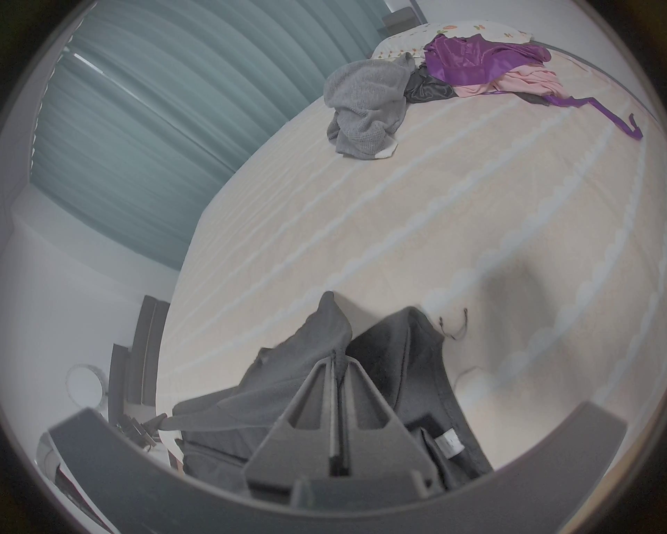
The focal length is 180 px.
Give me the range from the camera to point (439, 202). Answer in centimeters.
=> 16.5 cm
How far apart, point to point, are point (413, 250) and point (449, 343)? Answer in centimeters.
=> 8.8 cm
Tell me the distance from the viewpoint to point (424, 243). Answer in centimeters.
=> 15.9 cm
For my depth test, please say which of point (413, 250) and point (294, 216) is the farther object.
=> point (294, 216)
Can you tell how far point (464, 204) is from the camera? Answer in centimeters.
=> 14.8 cm
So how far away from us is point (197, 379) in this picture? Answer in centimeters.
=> 29.9 cm
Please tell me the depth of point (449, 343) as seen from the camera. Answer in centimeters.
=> 11.7 cm
